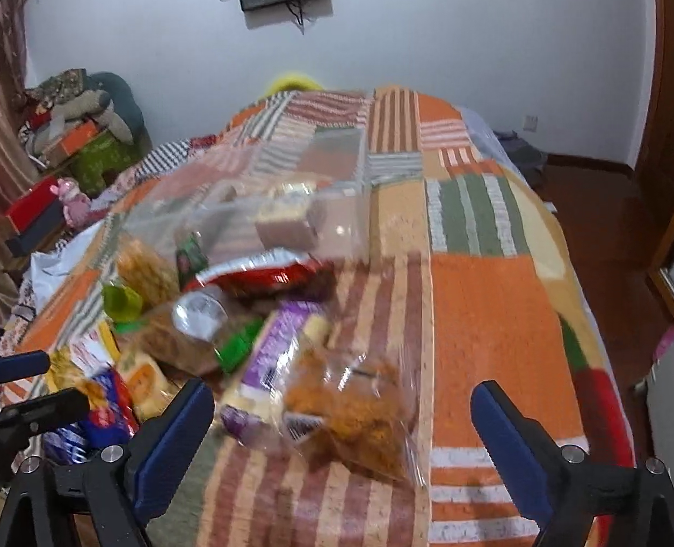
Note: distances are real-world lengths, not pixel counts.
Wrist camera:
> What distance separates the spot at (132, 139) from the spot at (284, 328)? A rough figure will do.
1.83 m
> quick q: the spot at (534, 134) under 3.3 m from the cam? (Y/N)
Y
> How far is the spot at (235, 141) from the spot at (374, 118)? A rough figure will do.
0.32 m
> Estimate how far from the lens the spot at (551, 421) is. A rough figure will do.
0.15 m
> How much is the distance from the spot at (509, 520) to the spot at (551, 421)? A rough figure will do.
0.07 m
